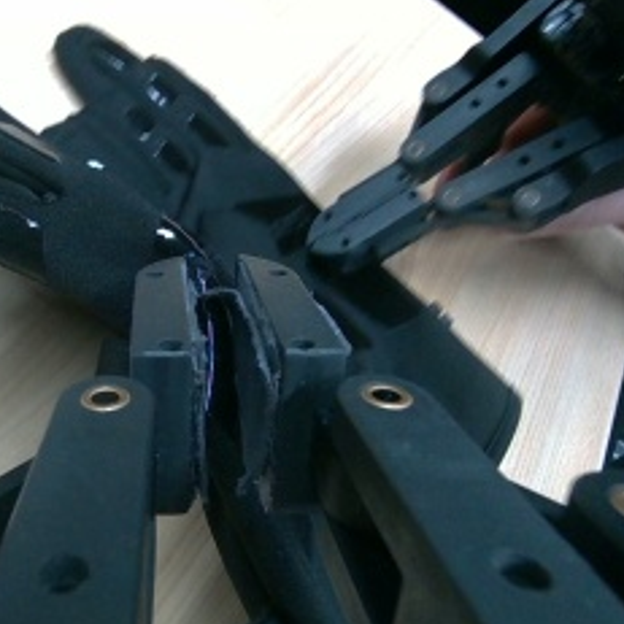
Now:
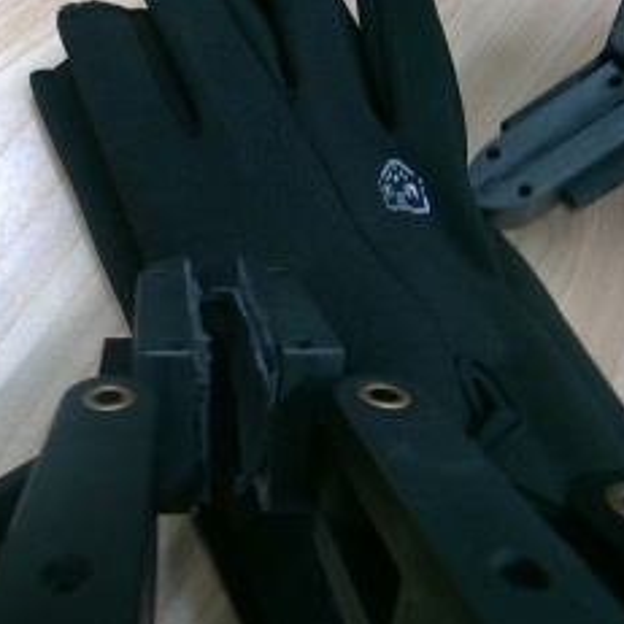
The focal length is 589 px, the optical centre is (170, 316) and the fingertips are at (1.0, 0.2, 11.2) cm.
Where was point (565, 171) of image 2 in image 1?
[370, 232]
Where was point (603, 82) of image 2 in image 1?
[394, 177]
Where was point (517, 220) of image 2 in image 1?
[341, 263]
